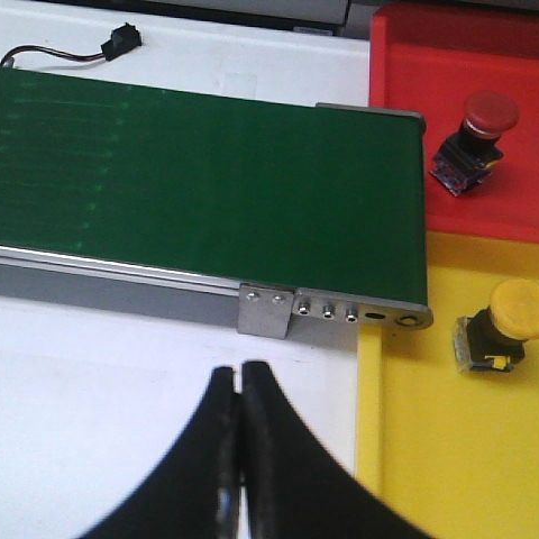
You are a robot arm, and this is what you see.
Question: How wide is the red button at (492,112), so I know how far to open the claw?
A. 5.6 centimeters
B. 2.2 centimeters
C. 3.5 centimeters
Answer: C. 3.5 centimeters

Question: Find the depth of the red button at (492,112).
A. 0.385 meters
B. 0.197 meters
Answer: A. 0.385 meters

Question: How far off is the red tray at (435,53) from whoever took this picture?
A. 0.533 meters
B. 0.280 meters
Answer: A. 0.533 meters

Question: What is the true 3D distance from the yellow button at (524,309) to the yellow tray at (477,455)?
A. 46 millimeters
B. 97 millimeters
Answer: B. 97 millimeters

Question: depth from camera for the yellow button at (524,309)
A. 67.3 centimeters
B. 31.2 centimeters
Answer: B. 31.2 centimeters

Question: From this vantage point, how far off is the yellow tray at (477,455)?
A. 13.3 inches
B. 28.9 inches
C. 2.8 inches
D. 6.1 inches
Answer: A. 13.3 inches

